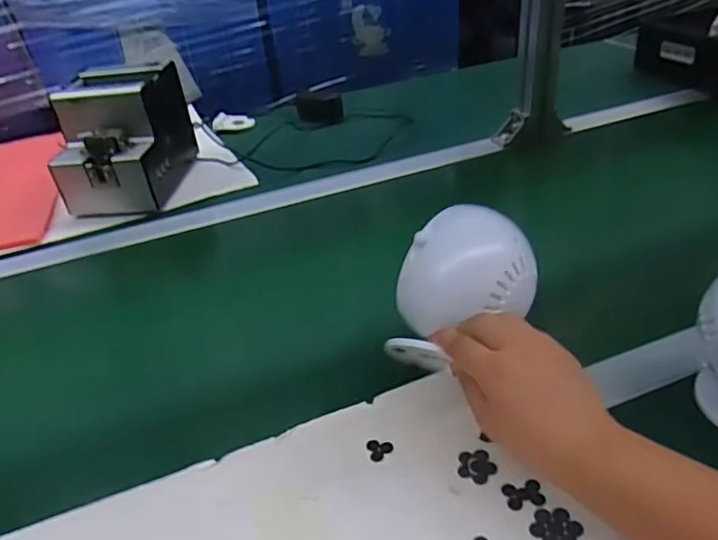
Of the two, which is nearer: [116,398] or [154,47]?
[154,47]

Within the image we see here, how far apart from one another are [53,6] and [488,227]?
0.93 m

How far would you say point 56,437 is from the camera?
1.18 m

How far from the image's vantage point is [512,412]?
35.7 cm

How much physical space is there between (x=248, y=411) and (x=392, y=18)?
2.905ft

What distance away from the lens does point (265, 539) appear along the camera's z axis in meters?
0.36

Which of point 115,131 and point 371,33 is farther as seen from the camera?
point 371,33

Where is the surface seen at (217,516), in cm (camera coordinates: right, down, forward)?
(-9.3, 16.2, 38.0)

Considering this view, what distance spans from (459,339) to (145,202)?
521 millimetres

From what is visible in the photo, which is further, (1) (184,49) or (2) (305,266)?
(2) (305,266)

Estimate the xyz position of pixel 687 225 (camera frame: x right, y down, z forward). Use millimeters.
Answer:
(532, -73, 957)

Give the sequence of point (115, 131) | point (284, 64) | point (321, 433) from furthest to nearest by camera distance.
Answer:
1. point (284, 64)
2. point (115, 131)
3. point (321, 433)

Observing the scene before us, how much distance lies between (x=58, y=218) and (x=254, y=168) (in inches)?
10.61

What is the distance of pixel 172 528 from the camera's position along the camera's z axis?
377 mm

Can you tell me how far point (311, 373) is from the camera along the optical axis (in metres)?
1.30

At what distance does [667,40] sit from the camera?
3.338 ft

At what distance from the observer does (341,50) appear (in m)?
1.21

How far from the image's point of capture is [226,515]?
14.95 inches

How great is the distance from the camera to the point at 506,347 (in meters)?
0.36

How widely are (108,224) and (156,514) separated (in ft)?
1.57

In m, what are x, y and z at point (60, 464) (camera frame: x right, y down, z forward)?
(-0.612, 0.398, 1.182)

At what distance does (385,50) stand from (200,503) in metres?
1.06

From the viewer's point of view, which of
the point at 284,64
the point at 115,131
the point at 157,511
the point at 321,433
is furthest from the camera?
the point at 284,64
